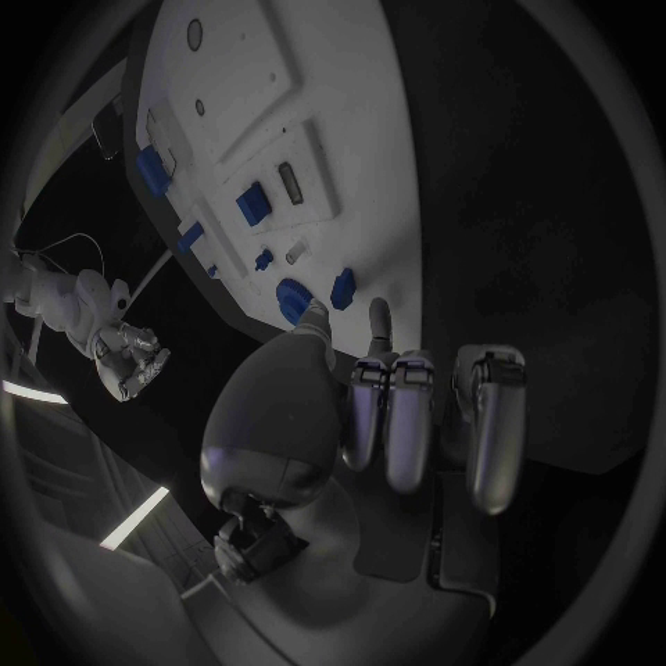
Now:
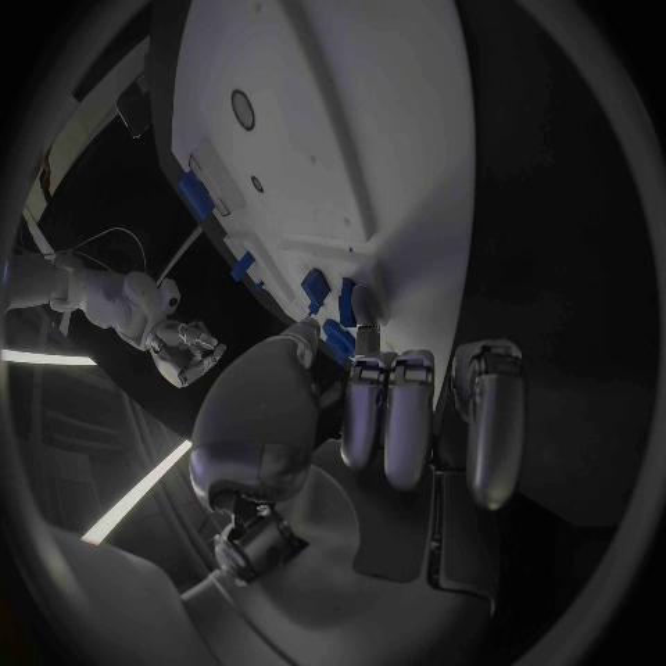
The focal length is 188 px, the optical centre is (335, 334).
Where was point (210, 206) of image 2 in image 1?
[163, 179]
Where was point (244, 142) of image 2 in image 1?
[193, 66]
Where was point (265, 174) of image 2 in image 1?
[207, 85]
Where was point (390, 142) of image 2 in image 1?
out of view
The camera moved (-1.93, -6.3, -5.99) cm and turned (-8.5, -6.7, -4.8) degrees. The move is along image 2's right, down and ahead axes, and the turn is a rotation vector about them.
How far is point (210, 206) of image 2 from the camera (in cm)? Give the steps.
Same point in image 1: (163, 179)
Lens distortion: too large to triangulate
Estimated depth ≈ 21.2 cm
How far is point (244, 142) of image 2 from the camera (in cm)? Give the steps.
Same point in image 1: (193, 66)
Lens distortion: too large to triangulate
Estimated depth ≈ 10.2 cm
